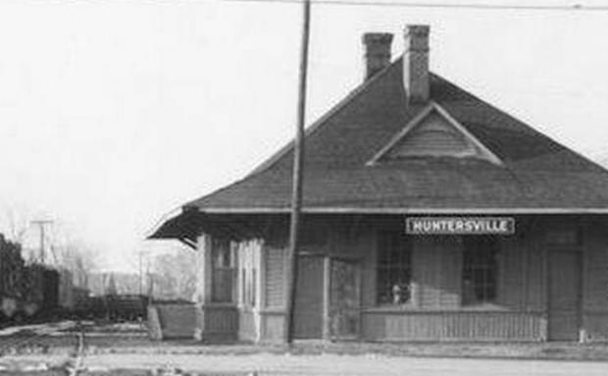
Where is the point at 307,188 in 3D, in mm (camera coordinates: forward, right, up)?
(30293, 77, -22)

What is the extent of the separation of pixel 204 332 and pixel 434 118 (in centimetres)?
764

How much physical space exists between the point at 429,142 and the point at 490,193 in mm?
2825

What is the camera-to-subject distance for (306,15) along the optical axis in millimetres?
29023

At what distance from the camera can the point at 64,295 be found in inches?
2779

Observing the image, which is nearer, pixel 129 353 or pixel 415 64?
pixel 129 353

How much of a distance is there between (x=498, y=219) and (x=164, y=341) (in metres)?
8.58

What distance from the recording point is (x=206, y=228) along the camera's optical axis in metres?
32.3

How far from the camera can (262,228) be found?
99.1 ft

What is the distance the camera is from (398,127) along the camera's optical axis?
3369 cm

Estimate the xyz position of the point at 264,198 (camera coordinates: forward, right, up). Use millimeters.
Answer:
(29503, -881, -239)

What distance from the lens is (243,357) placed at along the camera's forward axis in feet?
81.7

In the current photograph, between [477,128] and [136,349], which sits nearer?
[136,349]

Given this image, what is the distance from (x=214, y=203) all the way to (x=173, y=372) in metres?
8.82

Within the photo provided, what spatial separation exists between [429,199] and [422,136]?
3.24m

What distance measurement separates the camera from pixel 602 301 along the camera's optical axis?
3019 centimetres

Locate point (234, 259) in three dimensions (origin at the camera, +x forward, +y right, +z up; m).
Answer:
(33.33, -1.73, -1.79)

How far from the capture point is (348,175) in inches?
1235

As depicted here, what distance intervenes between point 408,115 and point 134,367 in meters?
14.4

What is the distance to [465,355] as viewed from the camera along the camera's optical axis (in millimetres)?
25537

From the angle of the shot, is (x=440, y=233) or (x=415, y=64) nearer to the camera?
(x=440, y=233)
